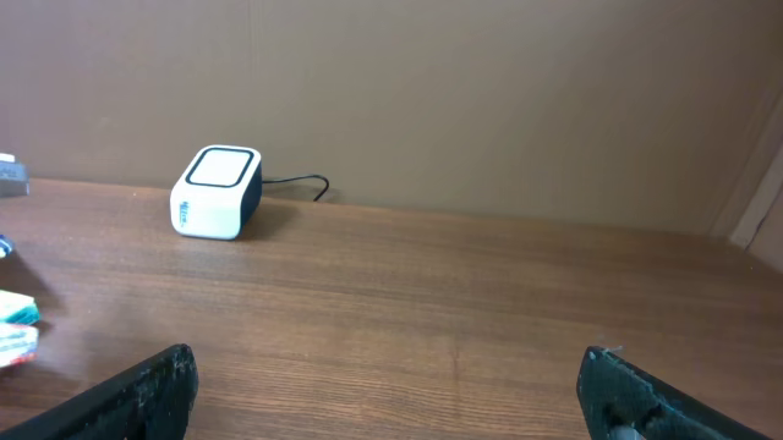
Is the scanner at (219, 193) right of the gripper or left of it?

Left

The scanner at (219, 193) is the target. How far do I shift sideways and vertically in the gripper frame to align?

Left 210 mm, down 103 mm

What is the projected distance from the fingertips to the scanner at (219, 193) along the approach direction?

382 mm

